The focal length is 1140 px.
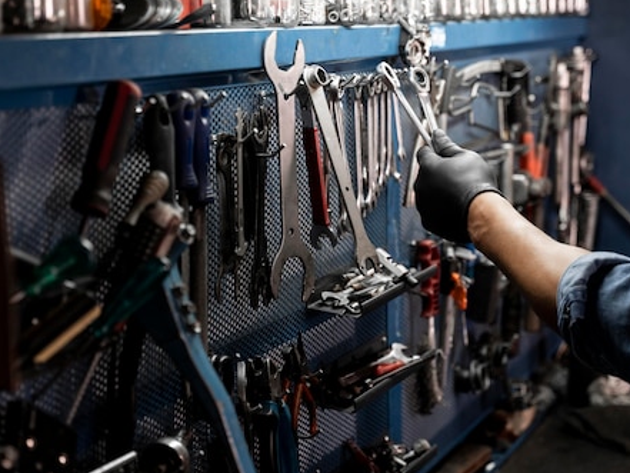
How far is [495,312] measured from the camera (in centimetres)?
340

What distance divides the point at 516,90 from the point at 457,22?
426mm

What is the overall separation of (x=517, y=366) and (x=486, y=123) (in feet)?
3.17

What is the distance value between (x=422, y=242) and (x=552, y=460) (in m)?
0.90

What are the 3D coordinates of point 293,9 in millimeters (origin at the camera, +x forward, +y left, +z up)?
(2350, 44, 467)

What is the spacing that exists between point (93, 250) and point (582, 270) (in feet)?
2.44

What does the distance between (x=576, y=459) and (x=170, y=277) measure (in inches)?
80.9

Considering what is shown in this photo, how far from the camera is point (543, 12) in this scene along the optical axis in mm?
3952

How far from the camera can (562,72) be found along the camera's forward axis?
4031mm

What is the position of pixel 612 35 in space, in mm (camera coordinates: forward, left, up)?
(4479, -1165, 790)

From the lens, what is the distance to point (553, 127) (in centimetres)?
404

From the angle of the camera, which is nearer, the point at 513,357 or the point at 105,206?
the point at 105,206

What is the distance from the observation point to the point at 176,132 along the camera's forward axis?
187cm

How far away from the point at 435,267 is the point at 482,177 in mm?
717

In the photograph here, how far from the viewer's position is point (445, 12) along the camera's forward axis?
3.09 m

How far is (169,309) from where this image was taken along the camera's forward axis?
1712mm

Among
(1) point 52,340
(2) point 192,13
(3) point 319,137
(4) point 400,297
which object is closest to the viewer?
(1) point 52,340

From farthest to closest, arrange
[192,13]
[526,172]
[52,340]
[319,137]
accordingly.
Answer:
[526,172]
[319,137]
[192,13]
[52,340]

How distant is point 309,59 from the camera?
7.62 feet

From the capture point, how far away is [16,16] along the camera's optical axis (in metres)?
1.60

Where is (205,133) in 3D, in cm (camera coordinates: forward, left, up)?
(192, 19, 17)

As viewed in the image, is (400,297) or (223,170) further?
(400,297)
